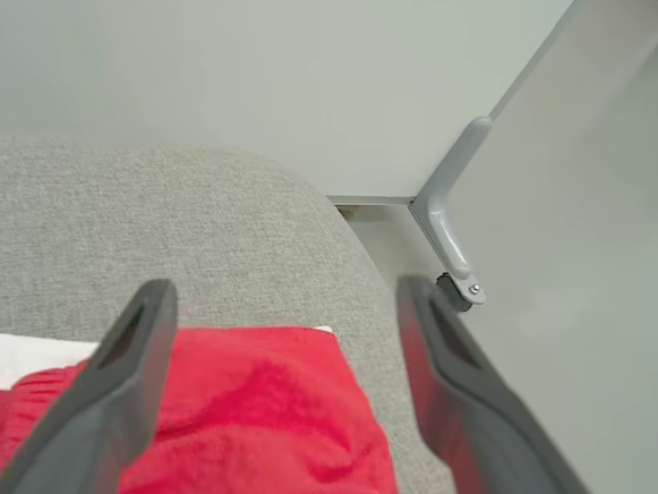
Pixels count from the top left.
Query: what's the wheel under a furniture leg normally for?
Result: It lets the furniture be rolled across the floor.
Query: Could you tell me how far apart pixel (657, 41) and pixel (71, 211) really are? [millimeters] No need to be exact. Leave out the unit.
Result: 3532
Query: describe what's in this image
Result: A gripper is over a grey textured surface with crumpled red fabric and a bit of white material on it, next to a white panel and a grey metal leg with a caster on a pale floor.
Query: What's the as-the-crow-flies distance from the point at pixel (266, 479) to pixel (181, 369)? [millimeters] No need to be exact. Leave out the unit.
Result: 45
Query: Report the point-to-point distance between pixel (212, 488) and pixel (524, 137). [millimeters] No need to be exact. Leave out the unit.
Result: 1691
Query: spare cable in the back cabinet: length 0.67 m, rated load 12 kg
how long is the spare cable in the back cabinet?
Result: 0.67 m
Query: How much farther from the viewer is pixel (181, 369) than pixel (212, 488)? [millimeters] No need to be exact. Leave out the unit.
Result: 26
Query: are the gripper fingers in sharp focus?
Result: no, they're blurry
